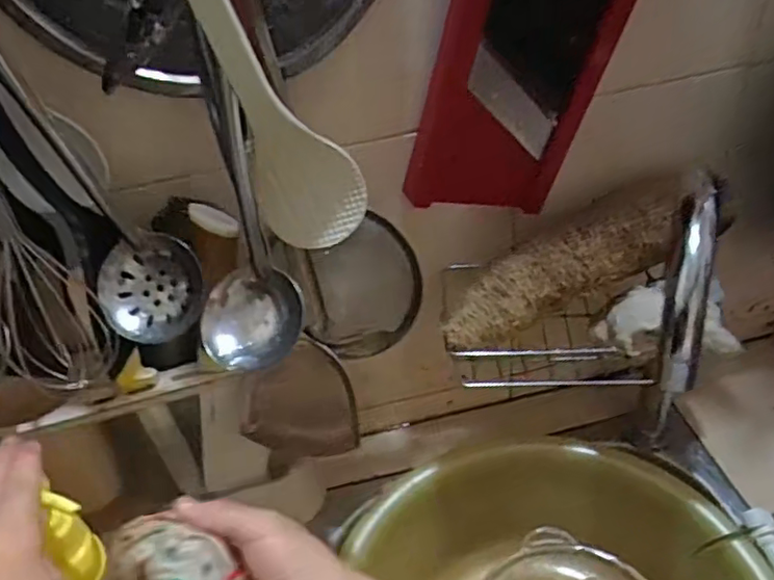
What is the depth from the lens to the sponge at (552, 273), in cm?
50.4
